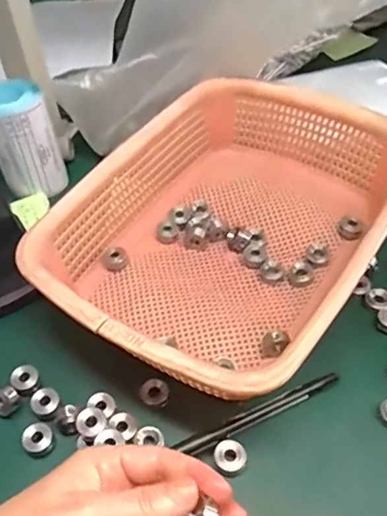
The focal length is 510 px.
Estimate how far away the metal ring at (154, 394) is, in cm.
35.8
